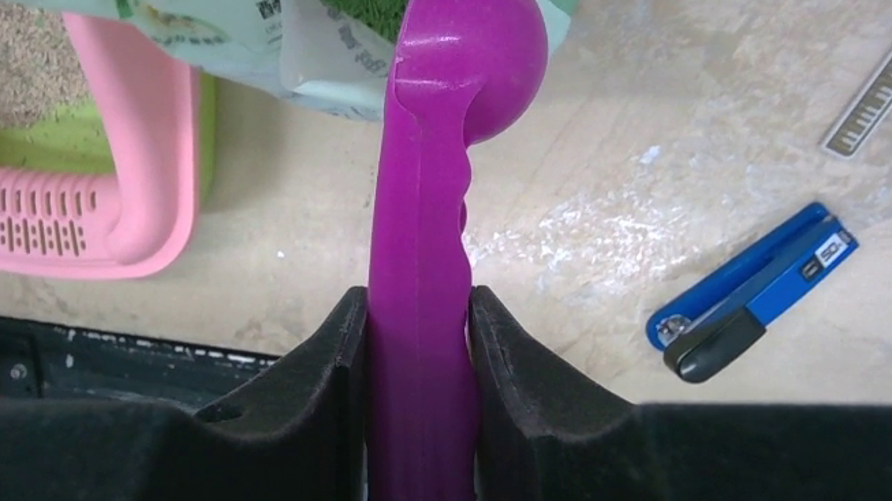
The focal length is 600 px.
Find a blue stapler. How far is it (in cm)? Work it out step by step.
Position in the image: (709, 325)
Edge pixels: (664, 358), (845, 229)
Size in the image = sqrt((845 - 664)^2 + (358 - 229)^2) = 222 px
Actual size ≈ 14.3 cm
Depth = focal length * actual size / size in the image = 600 * 14.3 / 222 = 38.6 cm
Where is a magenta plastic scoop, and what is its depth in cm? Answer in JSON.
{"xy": [467, 68], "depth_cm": 16.3}
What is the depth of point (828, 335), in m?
0.44
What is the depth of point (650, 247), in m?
0.44
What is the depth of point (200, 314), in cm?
52.4
